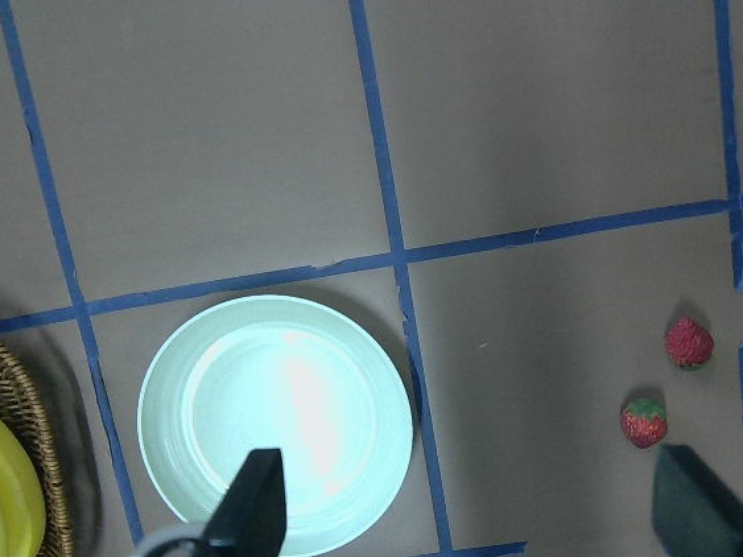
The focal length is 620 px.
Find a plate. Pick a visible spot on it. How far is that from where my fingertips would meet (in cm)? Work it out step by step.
Where the fingertips would meet: at (467, 464), depth ≈ 15.9 cm
Plate: at (264, 370), depth ≈ 45.4 cm
Ahead = object depth − fingertip depth = 45.4 − 15.9 = 29.5 cm
Right of the fingertips ≈ -12.8 cm
Down from the fingertips ≈ 0.3 cm
Total distance = √(ahead² + right² + down²) = √(29.5² + (-12.8)² + 0.3²) = 32.2 cm
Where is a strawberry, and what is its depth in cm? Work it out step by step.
Pixel: (643, 416)
Edges: (644, 399), (644, 448)
Size in the image = 448 − 399 = 49 px
True size ≈ 3.4 cm
Distance from the camera = focal length × true size / size in the image = 620 × 3.4 / 49 = 43.0 cm
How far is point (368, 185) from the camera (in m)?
0.433
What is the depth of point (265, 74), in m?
0.420
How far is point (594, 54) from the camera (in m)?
0.414
